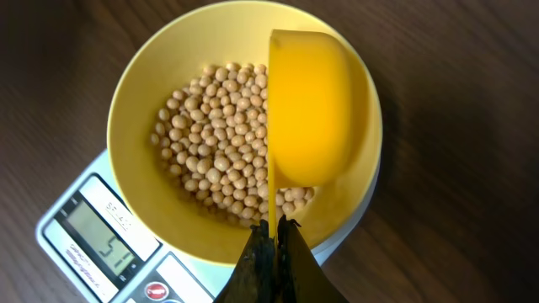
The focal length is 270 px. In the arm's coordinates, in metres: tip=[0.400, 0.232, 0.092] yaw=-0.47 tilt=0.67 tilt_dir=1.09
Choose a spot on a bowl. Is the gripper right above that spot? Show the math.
Bowl: pixel (143, 77)
Spot straight below the gripper: (265, 233)
Offset right in the image ≈ -0.060 m
Offset up in the image ≈ 0.075 m
Image right, in the arm's axes = (cos(yaw), sin(yaw)) = (cos(-0.47), sin(-0.47)) = (0.892, -0.453)
Image up, in the arm's axes = (-sin(yaw), cos(yaw)) = (0.453, 0.892)
Move = offset right * image right + offset up * image up = -0.060 * (0.892, -0.453) + 0.075 * (0.453, 0.892) = (-0.020, 0.094) m
New position = tip + move = (0.400, 0.232) + (-0.020, 0.094) = (0.380, 0.326) m
Length of the move = sqrt((-0.020)^2 + 0.094^2) = 0.096 m
Lined up (within 0.02 m)? 0.096 >= 0.02, so no
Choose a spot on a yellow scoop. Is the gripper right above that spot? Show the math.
Yellow scoop: pixel (311, 110)
Spot straight below the gripper: (265, 233)
Offset right in the image ≈ 0.014 m
Offset up in the image ≈ 0.047 m
Image right, in the arm's axes = (cos(yaw), sin(yaw)) = (cos(-0.47), sin(-0.47)) = (0.892, -0.453)
Image up, in the arm's axes = (-sin(yaw), cos(yaw)) = (0.453, 0.892)
Move = offset right * image right + offset up * image up = 0.014 * (0.892, -0.453) + 0.047 * (0.453, 0.892) = (0.034, 0.036) m
New position = tip + move = (0.400, 0.232) + (0.034, 0.036) = (0.434, 0.268) m
Length of the move = sqrt(0.034^2 + 0.036^2) = 0.050 m
Lined up (within 0.02 m)? 0.050 >= 0.02, so no
